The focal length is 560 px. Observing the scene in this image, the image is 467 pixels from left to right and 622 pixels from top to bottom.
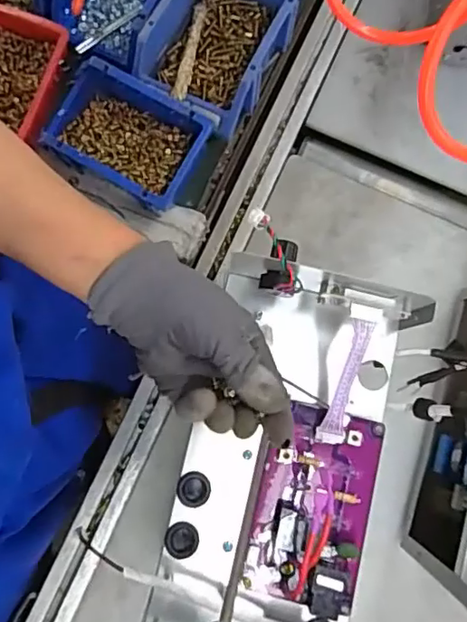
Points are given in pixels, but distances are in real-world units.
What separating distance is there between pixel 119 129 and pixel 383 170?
0.307 meters

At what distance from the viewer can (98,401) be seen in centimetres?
54.7

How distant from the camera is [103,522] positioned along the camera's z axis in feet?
1.911

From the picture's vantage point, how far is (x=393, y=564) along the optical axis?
0.580m

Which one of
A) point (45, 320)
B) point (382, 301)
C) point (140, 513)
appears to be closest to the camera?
point (382, 301)

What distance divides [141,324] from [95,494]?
30.1 cm

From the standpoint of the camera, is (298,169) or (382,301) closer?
(382,301)

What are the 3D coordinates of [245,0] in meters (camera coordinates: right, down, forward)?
(0.014, -0.352, 0.598)

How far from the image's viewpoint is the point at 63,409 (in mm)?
478

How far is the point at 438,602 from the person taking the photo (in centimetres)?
57.4

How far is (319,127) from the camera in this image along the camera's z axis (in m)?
0.643

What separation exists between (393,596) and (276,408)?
1.091ft

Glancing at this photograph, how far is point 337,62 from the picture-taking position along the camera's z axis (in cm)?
64.8

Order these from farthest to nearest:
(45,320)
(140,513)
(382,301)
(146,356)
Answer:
1. (140,513)
2. (45,320)
3. (382,301)
4. (146,356)

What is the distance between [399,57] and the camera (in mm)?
655

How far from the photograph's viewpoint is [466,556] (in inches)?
17.96

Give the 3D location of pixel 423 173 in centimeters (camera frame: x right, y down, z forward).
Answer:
(22.1, -16.5, 64.1)

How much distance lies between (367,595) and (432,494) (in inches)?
4.55

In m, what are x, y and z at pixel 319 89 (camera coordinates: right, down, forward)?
(0.101, -0.264, 0.637)

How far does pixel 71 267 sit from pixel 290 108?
402 millimetres

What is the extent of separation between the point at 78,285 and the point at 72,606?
0.376m
